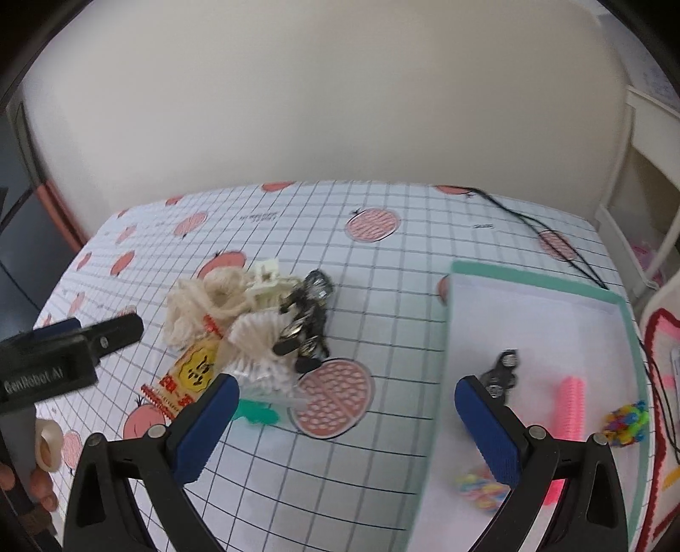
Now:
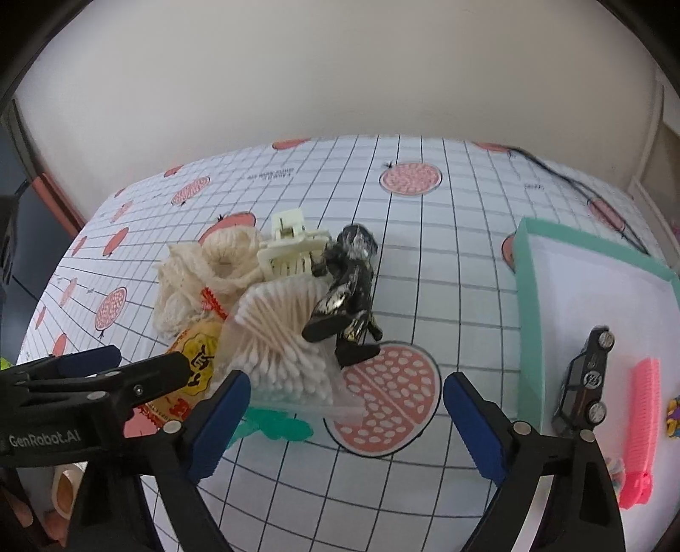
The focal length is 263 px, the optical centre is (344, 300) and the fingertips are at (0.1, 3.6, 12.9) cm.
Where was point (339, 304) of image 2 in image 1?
[297, 331]
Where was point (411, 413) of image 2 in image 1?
[349, 409]
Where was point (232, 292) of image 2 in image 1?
[227, 318]
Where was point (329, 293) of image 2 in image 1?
[291, 323]
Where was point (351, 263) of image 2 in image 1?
[309, 301]
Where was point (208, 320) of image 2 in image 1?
[209, 339]
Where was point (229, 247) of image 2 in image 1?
[224, 283]
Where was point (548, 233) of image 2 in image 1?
[477, 272]
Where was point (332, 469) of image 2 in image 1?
[293, 447]
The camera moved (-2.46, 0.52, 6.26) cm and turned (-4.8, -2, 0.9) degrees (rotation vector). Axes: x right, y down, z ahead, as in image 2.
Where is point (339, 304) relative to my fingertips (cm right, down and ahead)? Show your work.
In image 1: (297, 331)
Lens distortion: small
Without the rotation = (297, 331) rotated by (4.8, 2, -0.9) degrees = (307, 309)
Parallax in x = 307 - 339 = -32 px
Pixels from centre = 307 - 344 = -37 px
Depth = (focal length * move right - pixels from centre * move ahead) / parallax = (263 * (-2.46) - (-37) * 6.26) / (-32) = (-646.98 - (-231.62)) / (-32) = -415.36 / (-32) = 13.0 cm
Right of the camera = (x - centre x) * depth / focal length = (339 - 344) * 13.0 / 263 = -0.2 cm
Down from the camera = (y - centre y) * depth / focal length = (304 - 300) * 13.0 / 263 = 0.2 cm
Offset = (right, down, depth) - fingertips = (-0.2, 0.2, 13.0) - (0.1, 3.6, 12.9) = (-0.3, -3.4, 0.1) cm
Between the fingers? no
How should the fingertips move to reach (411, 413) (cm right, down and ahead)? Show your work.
In image 1: (349, 409)
Lens distortion: too large to triangulate
Estimated depth: about 13.0 cm
Right of the camera: about 3.6 cm
Down from the camera: about 6.2 cm
Offset = (right, down, depth) - fingertips = (3.6, 6.2, 13.0) - (0.1, 3.6, 12.9) = (3.5, 2.6, 0.1) cm
Between the fingers? no
